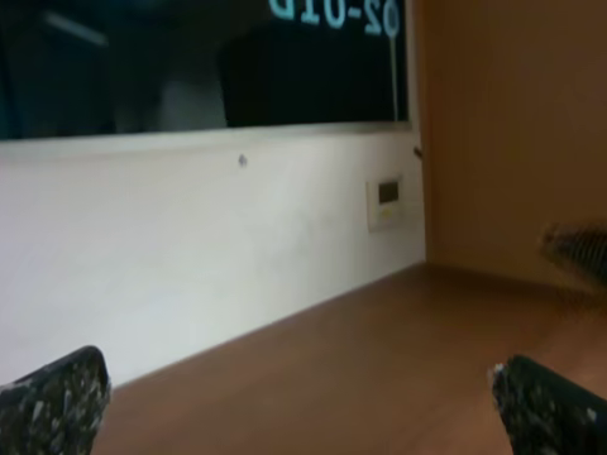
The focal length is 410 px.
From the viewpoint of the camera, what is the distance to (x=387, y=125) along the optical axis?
1013mm

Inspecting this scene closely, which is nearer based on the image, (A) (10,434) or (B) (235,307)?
(A) (10,434)

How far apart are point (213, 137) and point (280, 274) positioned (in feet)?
0.993

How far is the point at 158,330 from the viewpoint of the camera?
27.05 inches

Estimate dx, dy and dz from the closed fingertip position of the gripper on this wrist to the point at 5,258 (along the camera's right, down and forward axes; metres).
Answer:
(-0.393, 0.007, 0.449)

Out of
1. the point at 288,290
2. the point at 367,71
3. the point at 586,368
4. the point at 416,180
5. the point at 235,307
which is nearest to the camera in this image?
the point at 586,368

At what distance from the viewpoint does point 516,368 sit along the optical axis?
0.090m

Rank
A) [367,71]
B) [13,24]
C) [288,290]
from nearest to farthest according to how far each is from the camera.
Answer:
[13,24], [288,290], [367,71]

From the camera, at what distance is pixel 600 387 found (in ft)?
1.811

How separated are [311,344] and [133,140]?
17.79 inches

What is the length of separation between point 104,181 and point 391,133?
671 millimetres

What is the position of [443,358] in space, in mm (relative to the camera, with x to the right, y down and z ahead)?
(226, 211, 655)

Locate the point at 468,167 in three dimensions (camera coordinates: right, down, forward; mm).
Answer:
(411, -149, 1010)

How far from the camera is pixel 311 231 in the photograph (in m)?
0.882

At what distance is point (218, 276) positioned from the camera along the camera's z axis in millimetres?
749

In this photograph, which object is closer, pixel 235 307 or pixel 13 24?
pixel 13 24

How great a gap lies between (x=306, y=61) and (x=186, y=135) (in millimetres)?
312

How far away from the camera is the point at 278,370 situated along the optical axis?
65.9cm

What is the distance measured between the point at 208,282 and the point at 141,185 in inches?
8.09

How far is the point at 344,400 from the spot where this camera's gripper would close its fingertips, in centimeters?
52.2

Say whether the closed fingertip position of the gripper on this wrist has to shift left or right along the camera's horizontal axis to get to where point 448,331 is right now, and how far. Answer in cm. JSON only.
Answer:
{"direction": "right", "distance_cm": 26.5}

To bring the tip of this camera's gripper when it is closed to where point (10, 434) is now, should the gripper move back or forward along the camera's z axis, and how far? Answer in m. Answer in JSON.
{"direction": "back", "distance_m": 0.031}

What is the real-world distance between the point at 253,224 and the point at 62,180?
0.326 meters

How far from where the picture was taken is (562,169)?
0.855 meters

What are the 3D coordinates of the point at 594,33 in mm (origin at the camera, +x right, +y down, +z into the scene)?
(558, -371, 765)

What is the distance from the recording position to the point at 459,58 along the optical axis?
0.969 meters

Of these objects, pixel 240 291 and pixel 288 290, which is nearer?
pixel 240 291
